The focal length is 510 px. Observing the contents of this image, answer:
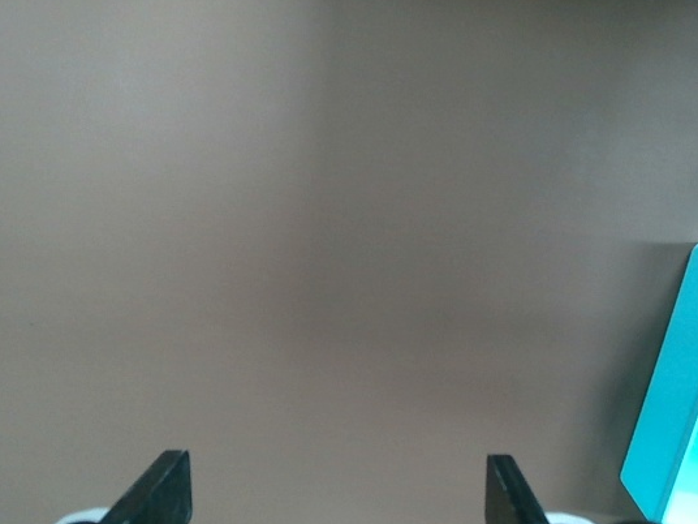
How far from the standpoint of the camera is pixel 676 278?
547 mm

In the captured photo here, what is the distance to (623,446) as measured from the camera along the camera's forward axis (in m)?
0.577

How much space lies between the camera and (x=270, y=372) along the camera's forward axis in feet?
1.880

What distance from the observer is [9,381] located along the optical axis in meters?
0.582

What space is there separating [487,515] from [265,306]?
442 millimetres

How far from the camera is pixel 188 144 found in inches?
21.26

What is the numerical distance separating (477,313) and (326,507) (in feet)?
0.969

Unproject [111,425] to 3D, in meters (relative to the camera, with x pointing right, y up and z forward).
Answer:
(-0.274, -0.189, 0.587)

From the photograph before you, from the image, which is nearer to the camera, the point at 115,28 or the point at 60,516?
the point at 115,28

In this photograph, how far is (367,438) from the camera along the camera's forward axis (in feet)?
1.908

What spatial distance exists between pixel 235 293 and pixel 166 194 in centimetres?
12.8

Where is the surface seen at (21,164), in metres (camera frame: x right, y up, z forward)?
(-0.344, 0.102, 0.548)

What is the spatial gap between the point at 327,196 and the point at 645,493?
1.561 ft

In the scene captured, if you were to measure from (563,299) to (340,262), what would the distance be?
253mm

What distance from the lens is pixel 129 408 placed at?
0.583 metres

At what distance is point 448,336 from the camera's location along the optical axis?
56.2 centimetres

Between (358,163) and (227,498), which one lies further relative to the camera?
(227,498)

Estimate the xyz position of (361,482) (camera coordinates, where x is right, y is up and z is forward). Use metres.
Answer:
(0.015, -0.263, 0.590)

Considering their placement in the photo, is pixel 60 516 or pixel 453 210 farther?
pixel 60 516

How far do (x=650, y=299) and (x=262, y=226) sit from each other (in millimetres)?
442

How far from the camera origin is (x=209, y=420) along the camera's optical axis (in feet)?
1.913
